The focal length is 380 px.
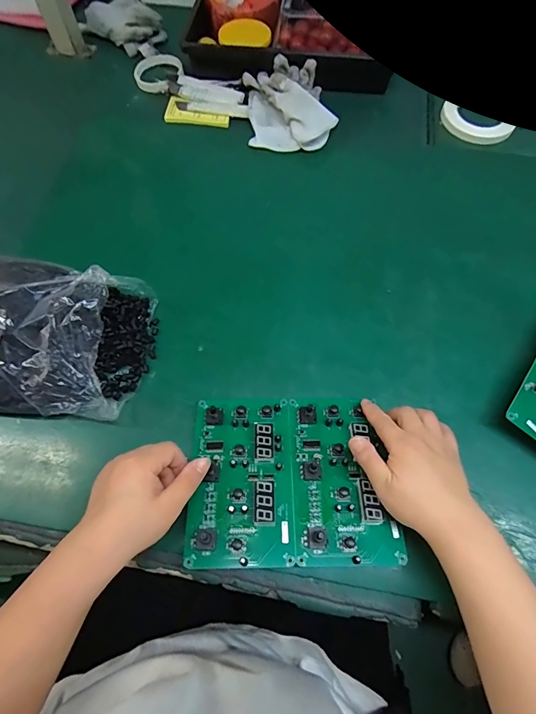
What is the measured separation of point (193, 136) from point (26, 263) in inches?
14.33

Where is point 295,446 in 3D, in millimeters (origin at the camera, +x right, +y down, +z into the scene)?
(29, 93, 398)

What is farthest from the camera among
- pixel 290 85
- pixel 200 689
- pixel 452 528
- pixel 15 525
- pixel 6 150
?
pixel 6 150

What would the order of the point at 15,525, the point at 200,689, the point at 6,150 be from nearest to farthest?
1. the point at 200,689
2. the point at 15,525
3. the point at 6,150

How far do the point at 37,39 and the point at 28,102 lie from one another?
0.380 feet

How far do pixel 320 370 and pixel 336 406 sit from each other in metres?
0.06

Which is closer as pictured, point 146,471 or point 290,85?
point 146,471

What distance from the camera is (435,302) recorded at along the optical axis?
478 millimetres

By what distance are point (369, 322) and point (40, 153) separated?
79.0 centimetres

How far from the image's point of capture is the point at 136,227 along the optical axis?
68.9cm

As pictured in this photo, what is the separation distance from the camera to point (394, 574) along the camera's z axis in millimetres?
367

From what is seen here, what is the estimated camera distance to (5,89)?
766 millimetres

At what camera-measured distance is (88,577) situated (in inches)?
11.57

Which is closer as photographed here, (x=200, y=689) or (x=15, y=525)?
(x=200, y=689)

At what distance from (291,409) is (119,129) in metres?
0.58

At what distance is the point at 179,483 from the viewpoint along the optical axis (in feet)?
1.09

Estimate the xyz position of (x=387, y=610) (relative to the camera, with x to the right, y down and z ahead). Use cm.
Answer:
(11.1, 23.6, 35.4)

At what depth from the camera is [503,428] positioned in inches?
16.64

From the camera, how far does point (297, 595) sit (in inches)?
14.21

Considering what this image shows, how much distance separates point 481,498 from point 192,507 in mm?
292

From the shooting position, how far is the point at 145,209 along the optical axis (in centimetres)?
68.5

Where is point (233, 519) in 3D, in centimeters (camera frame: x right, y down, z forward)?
(-3.3, 15.4, 35.9)

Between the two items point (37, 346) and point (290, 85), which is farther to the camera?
point (290, 85)
